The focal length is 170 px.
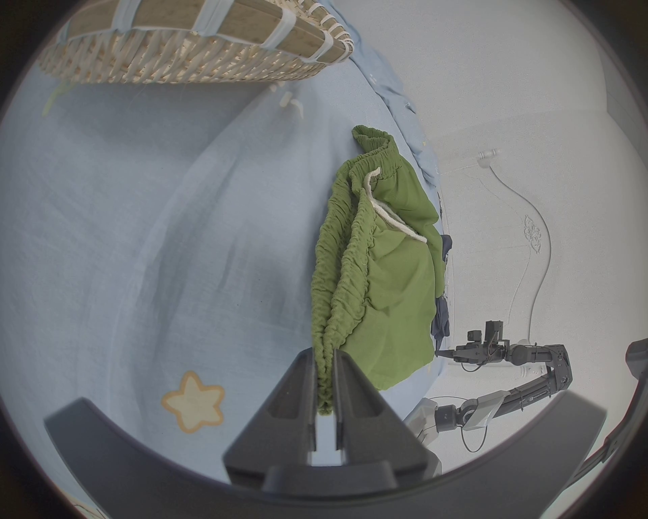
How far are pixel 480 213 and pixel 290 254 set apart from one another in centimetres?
124.4

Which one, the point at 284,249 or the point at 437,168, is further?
the point at 437,168

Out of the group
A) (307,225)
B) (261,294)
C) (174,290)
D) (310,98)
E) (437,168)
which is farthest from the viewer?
(437,168)

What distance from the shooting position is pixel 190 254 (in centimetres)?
7.4

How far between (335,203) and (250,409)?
0.160 metres

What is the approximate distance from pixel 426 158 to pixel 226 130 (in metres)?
0.882

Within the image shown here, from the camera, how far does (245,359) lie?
8.7 cm

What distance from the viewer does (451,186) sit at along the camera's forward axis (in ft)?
3.358

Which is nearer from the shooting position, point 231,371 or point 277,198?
point 231,371

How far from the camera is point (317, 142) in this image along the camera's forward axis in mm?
158

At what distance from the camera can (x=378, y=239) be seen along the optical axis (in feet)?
0.494

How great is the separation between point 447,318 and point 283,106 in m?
0.821

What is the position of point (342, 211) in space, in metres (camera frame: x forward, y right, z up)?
(0.141, 0.016, 0.040)

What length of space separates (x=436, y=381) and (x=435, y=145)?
184.2 centimetres

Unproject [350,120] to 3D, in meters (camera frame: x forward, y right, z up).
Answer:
(0.228, 0.043, 0.218)

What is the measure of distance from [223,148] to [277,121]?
6.3cm

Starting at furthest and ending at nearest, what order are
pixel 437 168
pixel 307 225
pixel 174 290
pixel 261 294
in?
pixel 437 168 > pixel 307 225 > pixel 261 294 > pixel 174 290

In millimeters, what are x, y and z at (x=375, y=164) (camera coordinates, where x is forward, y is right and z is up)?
(159, 53, 96)

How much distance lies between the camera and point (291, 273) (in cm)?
12.0

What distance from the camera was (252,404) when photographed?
0.083 metres

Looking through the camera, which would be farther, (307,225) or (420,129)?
(420,129)

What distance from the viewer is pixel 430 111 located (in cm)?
110.4

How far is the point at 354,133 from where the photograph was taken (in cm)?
21.8
